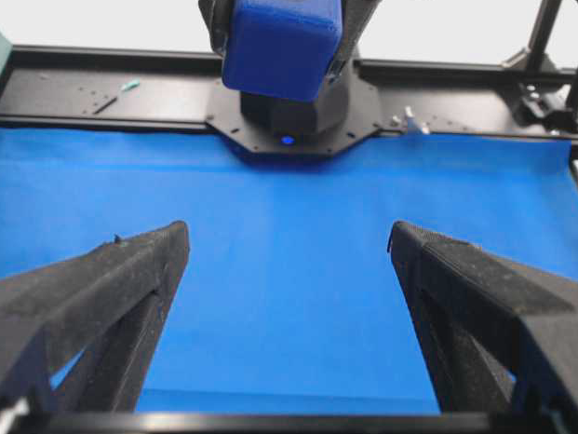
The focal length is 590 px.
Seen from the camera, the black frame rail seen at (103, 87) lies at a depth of 769 mm.
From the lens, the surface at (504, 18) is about 966 mm away.
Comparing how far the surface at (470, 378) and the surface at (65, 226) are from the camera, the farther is the surface at (65, 226).
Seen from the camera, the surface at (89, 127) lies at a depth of 674 mm.
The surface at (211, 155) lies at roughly 656 mm from the camera.
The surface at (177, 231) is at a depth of 156 mm.
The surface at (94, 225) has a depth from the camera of 576 mm.
